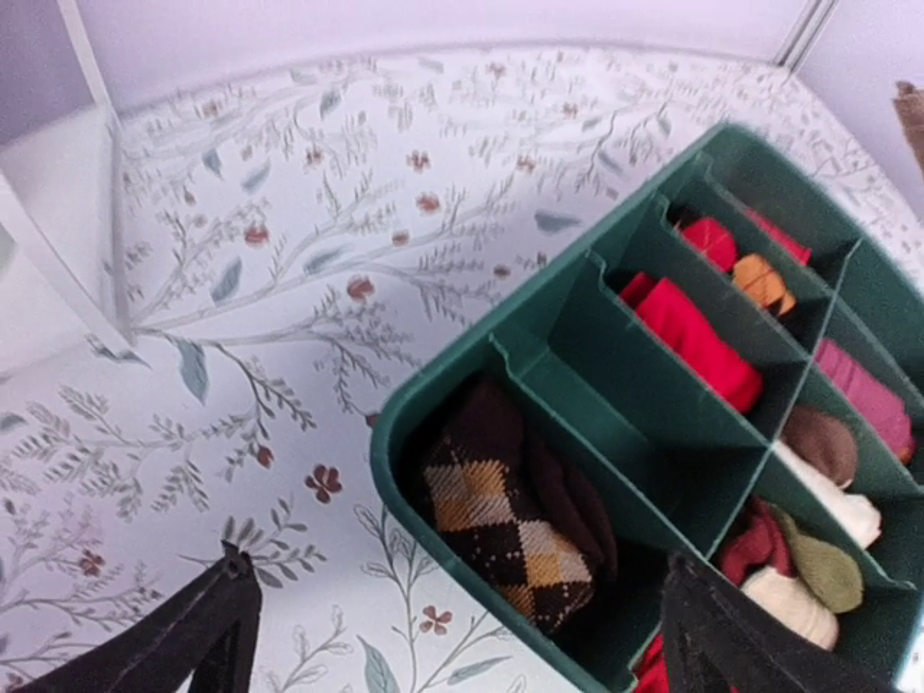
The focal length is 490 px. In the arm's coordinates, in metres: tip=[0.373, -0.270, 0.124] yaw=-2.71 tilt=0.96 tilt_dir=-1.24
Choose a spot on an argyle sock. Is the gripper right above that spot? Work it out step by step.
Argyle sock: pixel (498, 527)
Going straight down, the gripper lands at: (421, 587)
Error right in the picture ≈ 0.023 m
Error up in the picture ≈ 0.021 m
Picture right, in the arm's axes = (cos(yaw), sin(yaw)) = (cos(-2.71), sin(-2.71)) = (-0.908, -0.418)
Picture up, in the arm's axes = (-sin(yaw), cos(yaw)) = (0.418, -0.908)
Move = error right * picture right + error up * picture up = 0.023 * (-0.908, -0.418) + 0.021 * (0.418, -0.908) = (-0.012, -0.029) m
New position = tip + move = (0.373, -0.270) + (-0.012, -0.029) = (0.361, -0.299) m
Distance to move = sqrt((-0.012)^2 + (-0.029)^2) = 0.031 m
Lined up (within 0.02 m)? 0.031 >= 0.02, so no
